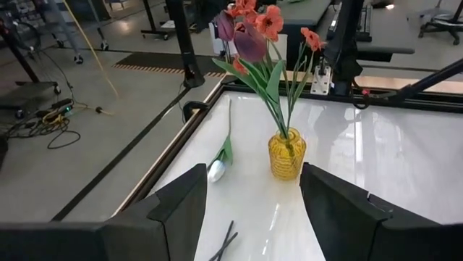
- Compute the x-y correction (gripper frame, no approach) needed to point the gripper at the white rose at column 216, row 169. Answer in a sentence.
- To line the gripper up with the white rose at column 216, row 169 in its own frame, it should move 47 millimeters to the left and 184 millimeters down.
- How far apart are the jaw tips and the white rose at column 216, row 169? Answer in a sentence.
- The straight-line distance between the gripper tips and the white rose at column 216, row 169 is 390 millimeters.
